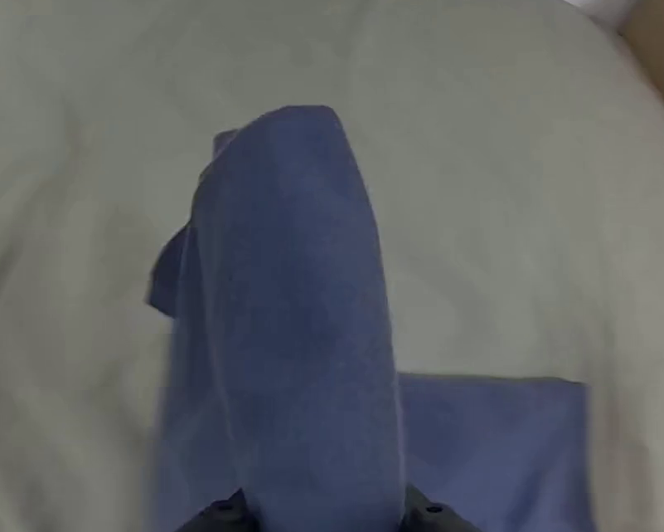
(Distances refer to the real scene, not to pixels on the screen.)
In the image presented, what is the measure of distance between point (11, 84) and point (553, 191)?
1.772 feet

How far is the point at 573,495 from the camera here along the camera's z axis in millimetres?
276

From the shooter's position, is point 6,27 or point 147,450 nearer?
point 147,450

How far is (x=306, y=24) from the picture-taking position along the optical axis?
50.3cm

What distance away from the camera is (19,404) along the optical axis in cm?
22.1

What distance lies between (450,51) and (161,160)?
41.0cm

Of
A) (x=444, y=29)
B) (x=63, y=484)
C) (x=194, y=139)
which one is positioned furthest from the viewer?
(x=444, y=29)

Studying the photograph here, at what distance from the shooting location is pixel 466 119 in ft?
1.57

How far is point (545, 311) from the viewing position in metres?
0.36

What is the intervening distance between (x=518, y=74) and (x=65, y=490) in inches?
26.37

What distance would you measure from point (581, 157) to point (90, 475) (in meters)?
0.58

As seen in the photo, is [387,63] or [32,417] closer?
[32,417]

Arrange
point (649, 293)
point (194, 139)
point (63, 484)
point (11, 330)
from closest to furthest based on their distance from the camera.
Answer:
point (63, 484)
point (11, 330)
point (194, 139)
point (649, 293)

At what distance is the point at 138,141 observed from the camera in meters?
0.34

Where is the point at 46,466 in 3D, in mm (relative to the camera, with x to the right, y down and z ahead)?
(-155, 107, 209)

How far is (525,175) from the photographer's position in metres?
0.46

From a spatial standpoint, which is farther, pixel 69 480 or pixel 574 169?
pixel 574 169

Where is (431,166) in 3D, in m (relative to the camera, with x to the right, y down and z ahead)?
(0.090, -0.091, 0.416)

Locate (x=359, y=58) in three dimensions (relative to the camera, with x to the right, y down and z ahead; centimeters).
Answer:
(3.0, -22.8, 48.7)

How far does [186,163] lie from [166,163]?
15 millimetres

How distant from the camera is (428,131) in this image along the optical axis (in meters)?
0.44

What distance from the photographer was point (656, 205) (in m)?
0.52

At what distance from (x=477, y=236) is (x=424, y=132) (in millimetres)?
124
